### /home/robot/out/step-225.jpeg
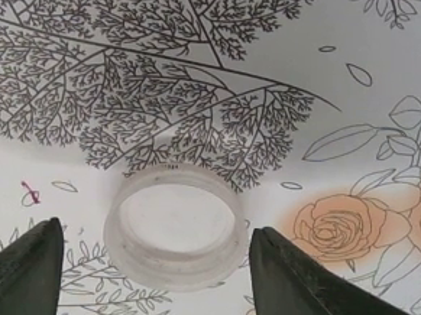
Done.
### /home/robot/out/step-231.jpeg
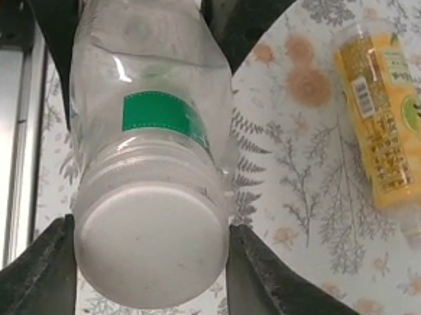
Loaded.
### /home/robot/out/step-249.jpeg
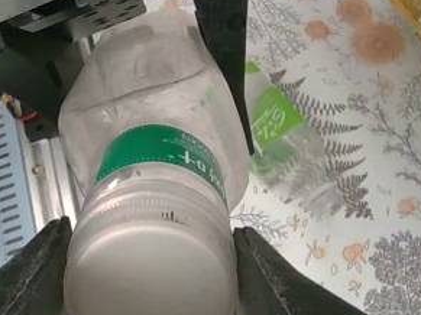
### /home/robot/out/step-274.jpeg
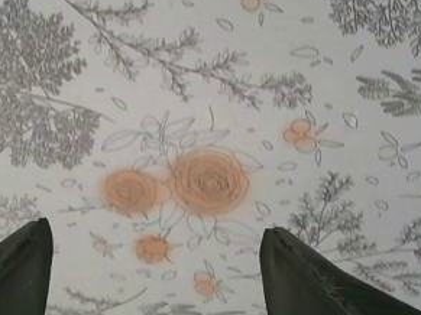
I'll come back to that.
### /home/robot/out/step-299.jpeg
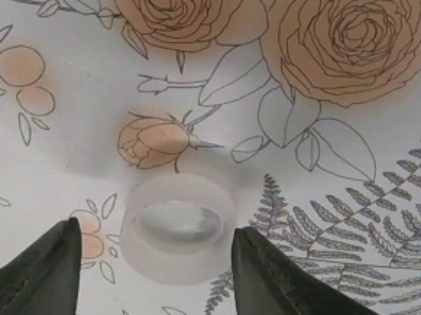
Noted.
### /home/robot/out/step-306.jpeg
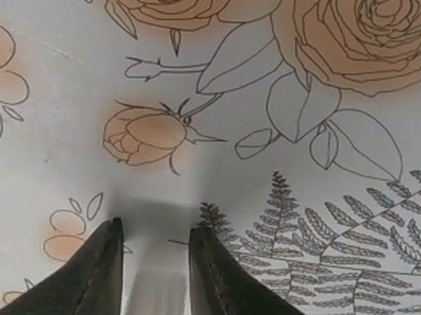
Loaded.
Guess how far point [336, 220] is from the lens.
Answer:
14.6 centimeters
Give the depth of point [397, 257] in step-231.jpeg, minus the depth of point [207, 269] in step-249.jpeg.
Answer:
41.2 centimeters
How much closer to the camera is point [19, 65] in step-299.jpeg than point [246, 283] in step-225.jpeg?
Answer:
5.1 centimeters
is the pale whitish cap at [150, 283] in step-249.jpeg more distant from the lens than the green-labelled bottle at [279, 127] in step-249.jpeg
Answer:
no
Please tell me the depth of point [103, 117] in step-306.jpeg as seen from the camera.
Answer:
12.6 centimeters
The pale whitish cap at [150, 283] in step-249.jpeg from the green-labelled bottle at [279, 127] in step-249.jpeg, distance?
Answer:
33.8 centimeters
